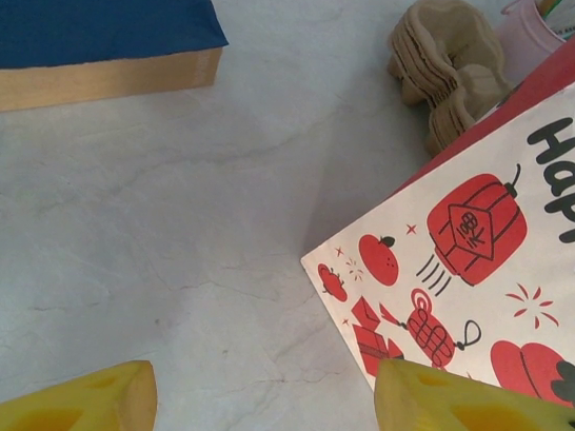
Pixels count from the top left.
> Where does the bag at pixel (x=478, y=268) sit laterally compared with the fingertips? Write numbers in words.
one hundred eight millimetres right
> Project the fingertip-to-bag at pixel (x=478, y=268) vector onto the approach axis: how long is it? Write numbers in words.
one hundred seven millimetres
